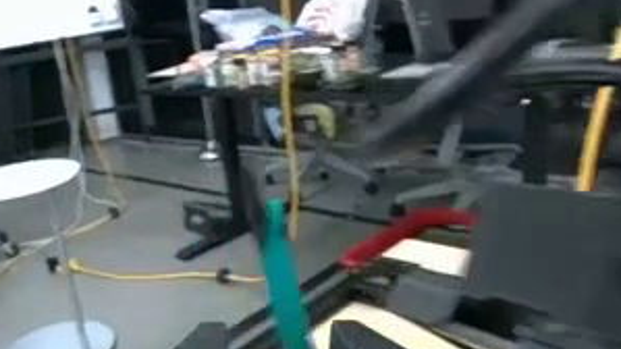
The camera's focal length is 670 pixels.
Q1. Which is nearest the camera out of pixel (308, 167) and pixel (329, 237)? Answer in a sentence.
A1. I'd say pixel (329, 237).

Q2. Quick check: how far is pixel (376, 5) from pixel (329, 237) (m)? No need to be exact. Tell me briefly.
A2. About 1.3 m.

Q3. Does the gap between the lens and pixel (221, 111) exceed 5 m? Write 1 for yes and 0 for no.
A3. 0

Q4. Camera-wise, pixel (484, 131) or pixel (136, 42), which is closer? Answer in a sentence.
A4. It's pixel (484, 131).

